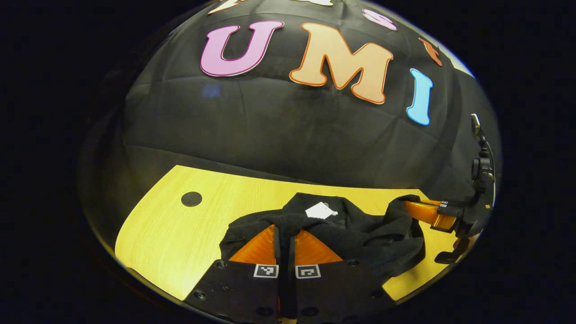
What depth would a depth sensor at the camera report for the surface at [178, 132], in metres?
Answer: 0.398
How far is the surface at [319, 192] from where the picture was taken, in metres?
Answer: 0.392
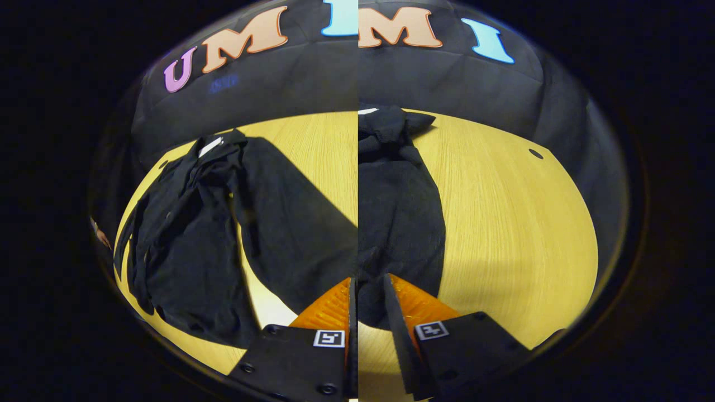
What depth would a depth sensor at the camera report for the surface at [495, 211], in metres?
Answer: 0.228
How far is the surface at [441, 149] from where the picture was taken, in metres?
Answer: 0.324
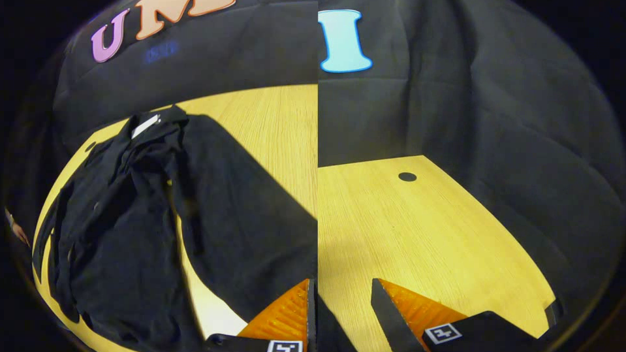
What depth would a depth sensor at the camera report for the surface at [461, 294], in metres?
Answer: 0.220
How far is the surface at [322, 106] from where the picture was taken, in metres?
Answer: 0.679
